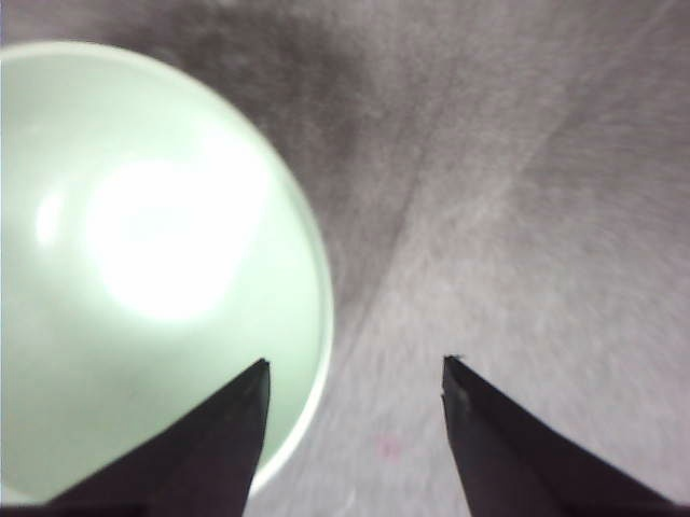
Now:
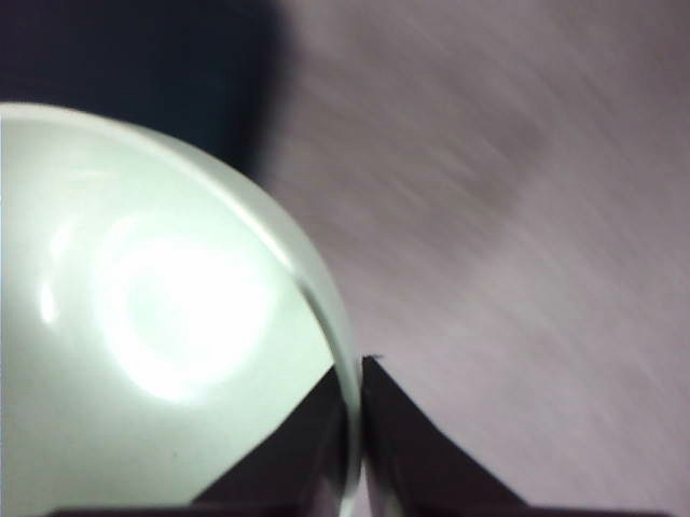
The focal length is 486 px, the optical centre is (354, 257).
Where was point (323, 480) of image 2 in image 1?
on the gripper
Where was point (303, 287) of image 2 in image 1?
moved
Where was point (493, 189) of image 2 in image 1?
[264, 18]
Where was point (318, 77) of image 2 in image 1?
out of view
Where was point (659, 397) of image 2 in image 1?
[554, 263]
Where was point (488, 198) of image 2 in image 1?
[262, 34]
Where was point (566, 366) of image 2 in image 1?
[422, 246]
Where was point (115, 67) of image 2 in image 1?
out of view
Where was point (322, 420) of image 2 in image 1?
on the gripper
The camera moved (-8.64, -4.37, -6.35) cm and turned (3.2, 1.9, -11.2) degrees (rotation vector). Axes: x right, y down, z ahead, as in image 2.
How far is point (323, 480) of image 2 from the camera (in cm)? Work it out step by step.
In image 1: it moves with the camera, so can't triangulate
Depth by eye ≈ 7.8 cm
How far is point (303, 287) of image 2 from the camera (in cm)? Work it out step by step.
In image 1: it moved, so can't triangulate
Depth by eye ≈ 9.8 cm
